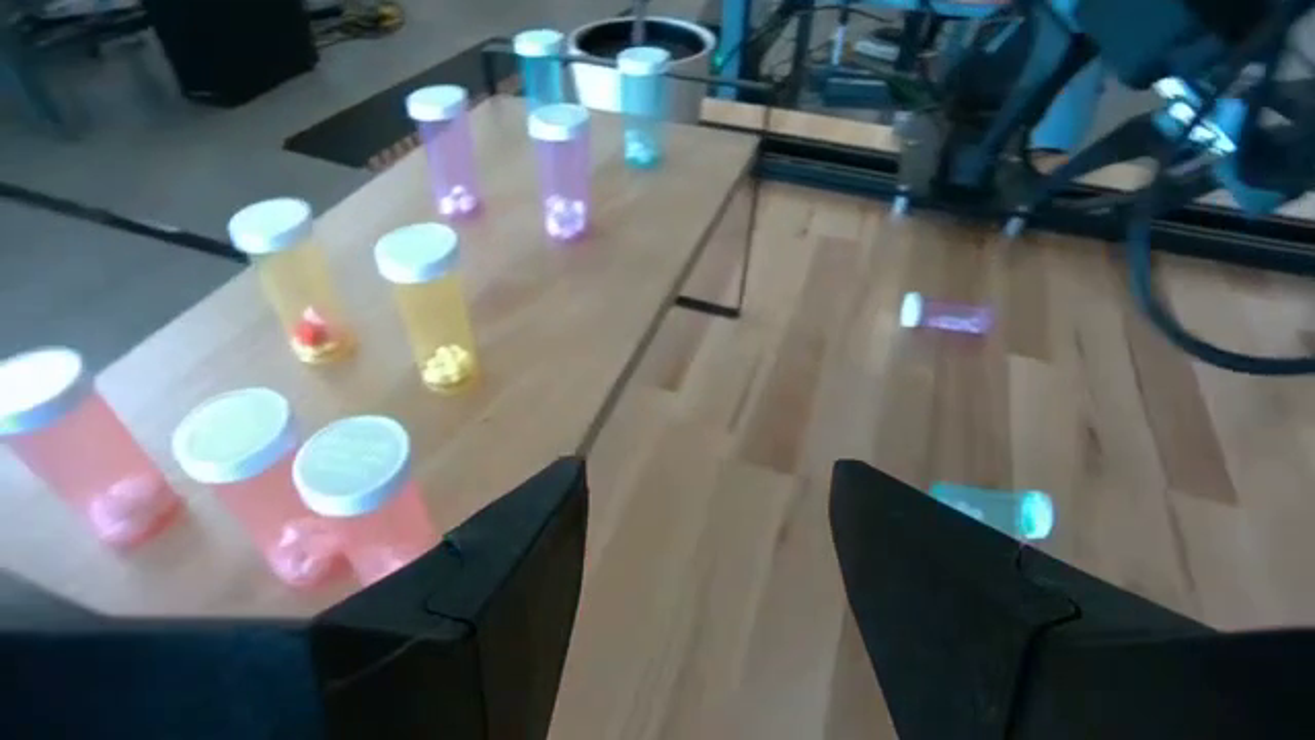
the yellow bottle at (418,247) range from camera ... 22.3 centimetres
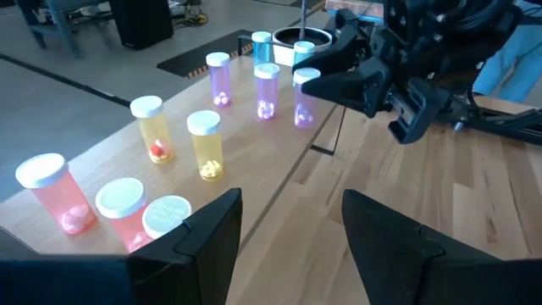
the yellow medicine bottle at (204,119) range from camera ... 22.0 centimetres
